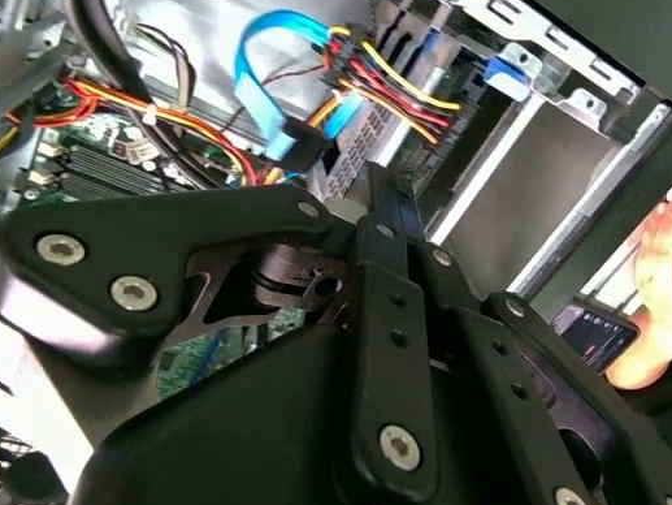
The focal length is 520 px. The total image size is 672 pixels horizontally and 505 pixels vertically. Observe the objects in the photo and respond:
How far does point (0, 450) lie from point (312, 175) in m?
0.28

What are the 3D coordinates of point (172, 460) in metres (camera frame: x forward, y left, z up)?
(0.058, 0.018, -0.023)

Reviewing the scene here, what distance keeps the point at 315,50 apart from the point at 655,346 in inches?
16.88

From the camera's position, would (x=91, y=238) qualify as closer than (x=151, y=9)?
Yes

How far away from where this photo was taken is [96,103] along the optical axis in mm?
274

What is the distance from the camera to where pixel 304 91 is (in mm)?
337

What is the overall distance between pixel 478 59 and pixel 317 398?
159 millimetres

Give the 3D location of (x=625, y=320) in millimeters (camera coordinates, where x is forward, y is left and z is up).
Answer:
(497, -282, -66)

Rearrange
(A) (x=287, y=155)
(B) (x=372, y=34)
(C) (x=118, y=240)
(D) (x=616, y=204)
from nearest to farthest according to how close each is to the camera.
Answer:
(C) (x=118, y=240) → (A) (x=287, y=155) → (D) (x=616, y=204) → (B) (x=372, y=34)

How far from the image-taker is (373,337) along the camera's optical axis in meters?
0.08

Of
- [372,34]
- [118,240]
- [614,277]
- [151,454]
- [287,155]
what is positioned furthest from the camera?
[614,277]

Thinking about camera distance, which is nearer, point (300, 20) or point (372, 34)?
point (300, 20)

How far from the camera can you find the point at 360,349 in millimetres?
78

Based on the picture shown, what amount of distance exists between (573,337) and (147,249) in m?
0.49

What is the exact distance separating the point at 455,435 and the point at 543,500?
0.69 inches

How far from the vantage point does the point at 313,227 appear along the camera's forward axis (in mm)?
113

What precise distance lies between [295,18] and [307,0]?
120mm

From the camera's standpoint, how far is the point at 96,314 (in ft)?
0.21

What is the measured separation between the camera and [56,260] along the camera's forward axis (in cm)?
6.9

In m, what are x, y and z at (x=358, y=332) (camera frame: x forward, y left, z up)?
(0.082, -0.004, -0.013)

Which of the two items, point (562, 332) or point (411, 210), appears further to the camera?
point (562, 332)

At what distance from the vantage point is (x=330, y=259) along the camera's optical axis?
0.11 m

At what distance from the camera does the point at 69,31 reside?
0.910 ft
